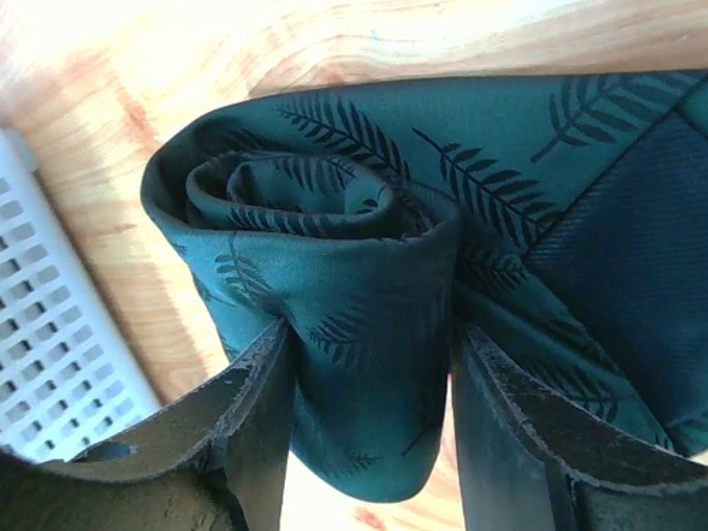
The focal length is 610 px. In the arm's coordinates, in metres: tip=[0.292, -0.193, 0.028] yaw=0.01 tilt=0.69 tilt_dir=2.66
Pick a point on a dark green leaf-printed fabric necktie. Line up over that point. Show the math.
Dark green leaf-printed fabric necktie: at (603, 215)
Going straight down, the gripper lands at: (377, 332)
Offset right in the picture ≈ 0.043 m
Offset up in the picture ≈ 0.043 m
Picture right, in the arm's axes = (cos(yaw), sin(yaw)) = (cos(0.01), sin(0.01)) = (1.000, 0.010)
Picture up, in the arm's axes = (-sin(yaw), cos(yaw)) = (-0.010, 1.000)
Move = offset right * picture right + offset up * picture up = 0.043 * (1.000, 0.010) + 0.043 * (-0.010, 1.000) = (0.043, 0.043) m
Target = tip + move = (0.292, -0.193) + (0.043, 0.043) = (0.335, -0.150) m
Length of the move = sqrt(0.043^2 + 0.043^2) = 0.061 m
Lined up already (within 0.02 m)? 0.061 >= 0.02, so no
